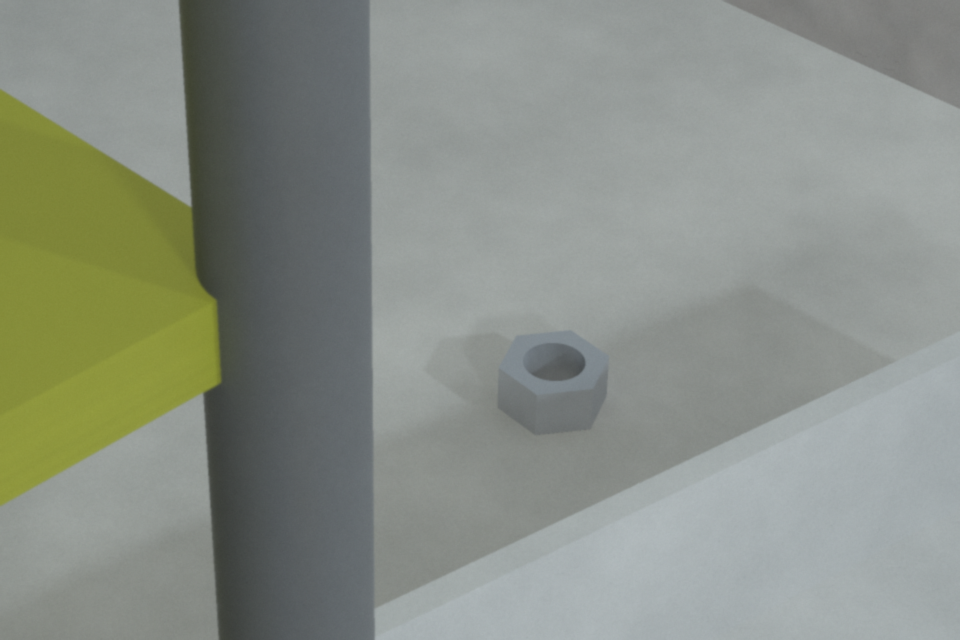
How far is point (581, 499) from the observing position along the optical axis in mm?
589

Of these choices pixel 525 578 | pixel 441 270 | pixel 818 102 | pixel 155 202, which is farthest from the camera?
pixel 818 102

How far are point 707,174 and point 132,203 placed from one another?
0.426m

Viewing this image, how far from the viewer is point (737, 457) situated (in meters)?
0.516

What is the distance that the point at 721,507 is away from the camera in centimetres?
51.9

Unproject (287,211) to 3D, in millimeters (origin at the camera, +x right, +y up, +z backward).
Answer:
(-22, 13, -274)

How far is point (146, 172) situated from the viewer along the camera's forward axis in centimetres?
70.6

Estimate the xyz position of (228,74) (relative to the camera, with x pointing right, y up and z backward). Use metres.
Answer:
(-0.028, 0.028, -0.264)

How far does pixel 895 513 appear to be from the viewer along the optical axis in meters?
0.566

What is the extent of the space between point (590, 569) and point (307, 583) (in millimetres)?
198

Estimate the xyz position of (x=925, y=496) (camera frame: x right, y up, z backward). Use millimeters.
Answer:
(108, -43, -570)

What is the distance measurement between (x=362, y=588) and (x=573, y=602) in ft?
0.628

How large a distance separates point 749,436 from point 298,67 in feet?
0.906

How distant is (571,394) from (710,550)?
8.9 centimetres

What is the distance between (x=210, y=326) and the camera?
0.287m

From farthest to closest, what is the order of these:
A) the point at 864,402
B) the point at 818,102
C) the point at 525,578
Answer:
the point at 818,102
the point at 864,402
the point at 525,578

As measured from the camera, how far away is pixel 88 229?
0.297 m

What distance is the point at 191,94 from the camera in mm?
271

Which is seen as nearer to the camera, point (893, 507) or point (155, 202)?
point (155, 202)

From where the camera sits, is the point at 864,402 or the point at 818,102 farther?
the point at 818,102

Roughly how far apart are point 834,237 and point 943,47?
0.368 meters

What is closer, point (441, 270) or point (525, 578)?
point (525, 578)

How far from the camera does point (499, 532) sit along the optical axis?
0.578m
